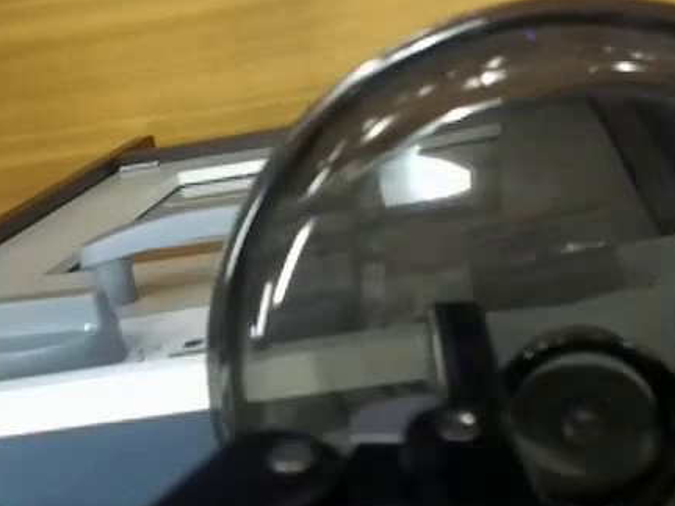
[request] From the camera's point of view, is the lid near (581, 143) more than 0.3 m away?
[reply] No
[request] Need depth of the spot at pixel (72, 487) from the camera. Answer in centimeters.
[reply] 28.0
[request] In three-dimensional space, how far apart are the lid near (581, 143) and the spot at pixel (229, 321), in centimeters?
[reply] 6.5
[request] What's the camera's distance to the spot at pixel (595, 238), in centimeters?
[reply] 17.9
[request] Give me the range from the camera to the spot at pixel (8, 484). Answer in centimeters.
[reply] 28.2
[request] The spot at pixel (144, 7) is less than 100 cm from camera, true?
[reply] Yes
